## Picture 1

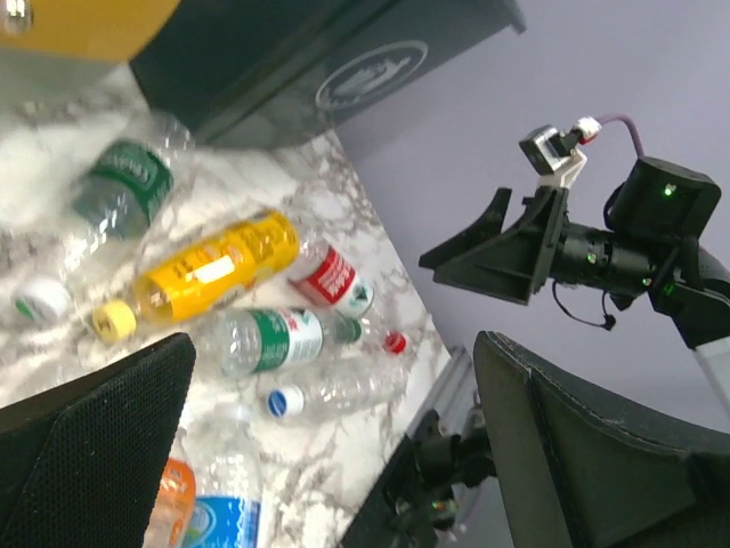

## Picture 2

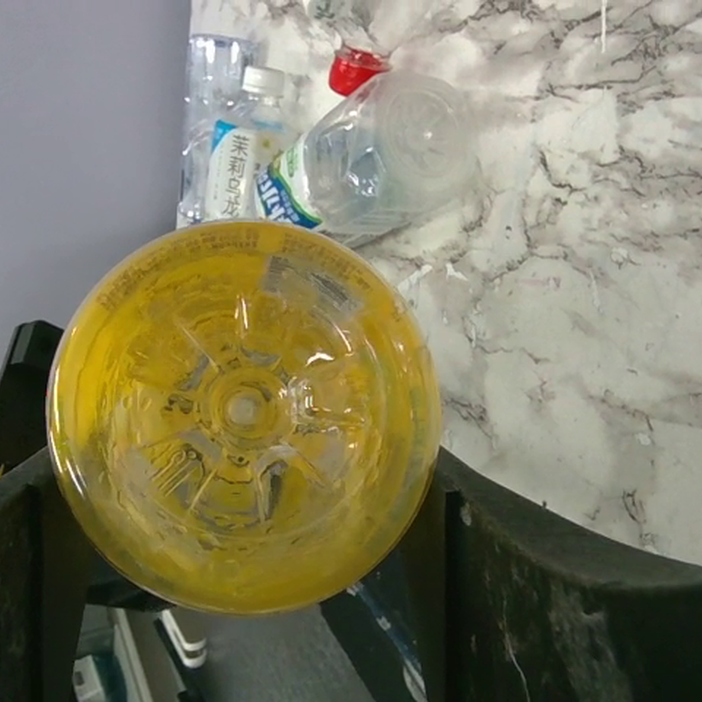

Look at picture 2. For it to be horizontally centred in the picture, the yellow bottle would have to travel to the right.
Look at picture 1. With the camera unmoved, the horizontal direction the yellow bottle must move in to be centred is right.
